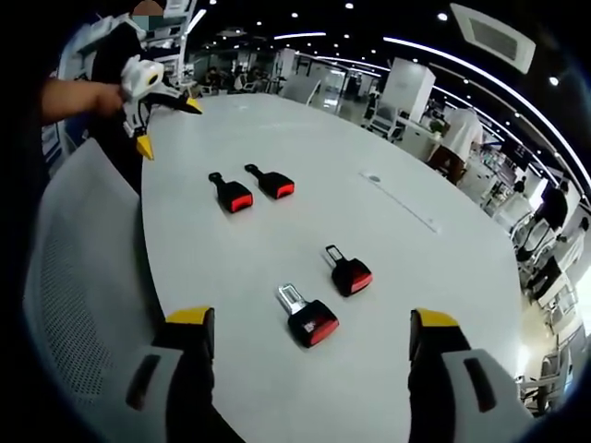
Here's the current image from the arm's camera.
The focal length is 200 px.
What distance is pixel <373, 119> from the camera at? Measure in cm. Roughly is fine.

about 275 centimetres

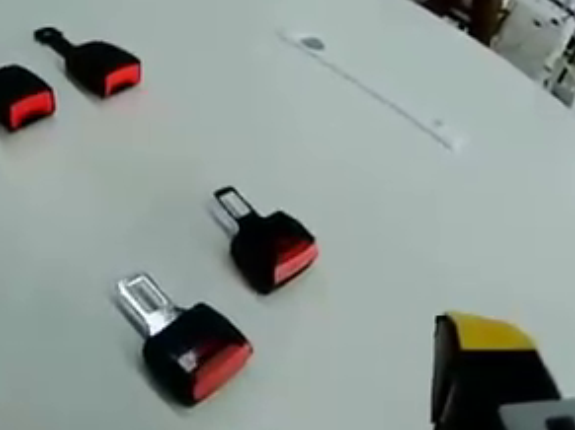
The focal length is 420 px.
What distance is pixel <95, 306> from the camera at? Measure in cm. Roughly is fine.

about 24 centimetres

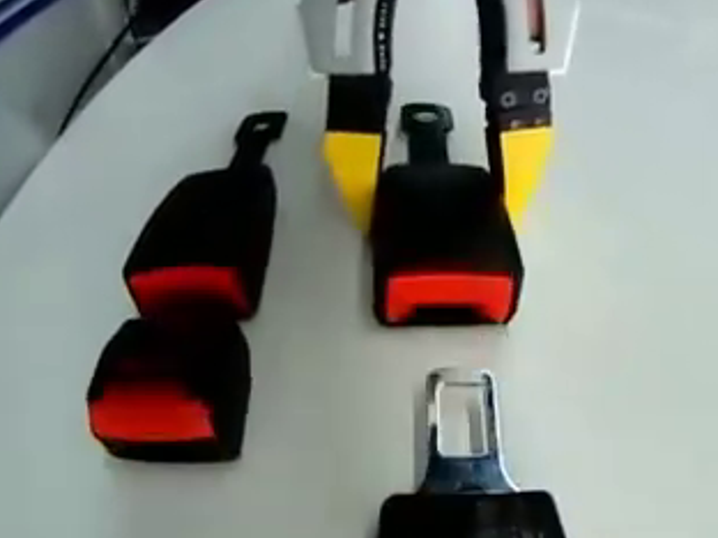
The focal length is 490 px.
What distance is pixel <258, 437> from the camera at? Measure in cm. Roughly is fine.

about 15 centimetres

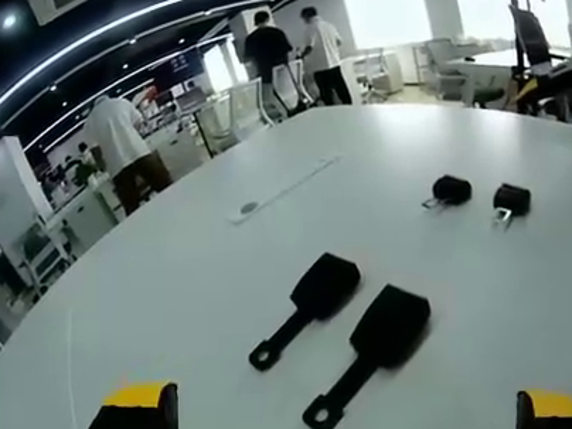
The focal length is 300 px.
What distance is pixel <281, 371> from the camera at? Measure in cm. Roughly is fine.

about 28 centimetres

